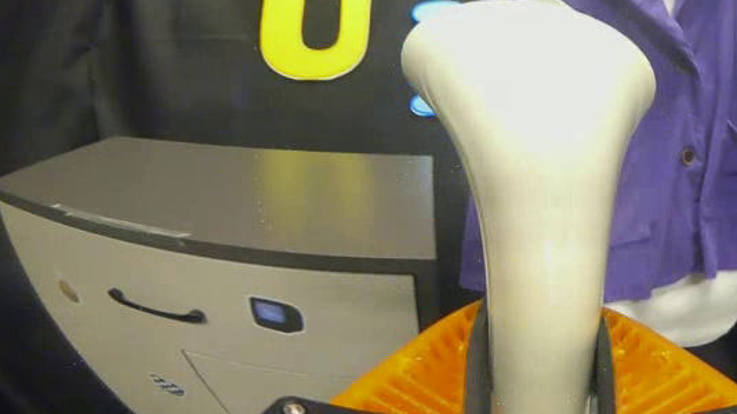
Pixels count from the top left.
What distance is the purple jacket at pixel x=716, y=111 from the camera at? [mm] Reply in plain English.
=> The depth of the purple jacket at pixel x=716, y=111 is 398 mm.
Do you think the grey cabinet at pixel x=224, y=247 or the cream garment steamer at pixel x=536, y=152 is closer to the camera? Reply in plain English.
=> In the depth comparison of the grey cabinet at pixel x=224, y=247 and the cream garment steamer at pixel x=536, y=152, the closer one is the cream garment steamer.
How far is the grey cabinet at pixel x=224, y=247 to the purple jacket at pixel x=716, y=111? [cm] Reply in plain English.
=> A straight line from the grey cabinet at pixel x=224, y=247 to the purple jacket at pixel x=716, y=111 would be 54.1 cm long.
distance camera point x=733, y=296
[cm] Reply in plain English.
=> Looking through the camera, point x=733, y=296 is about 46.6 cm away.
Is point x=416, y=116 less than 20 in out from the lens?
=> No
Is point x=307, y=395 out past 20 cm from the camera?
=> Yes
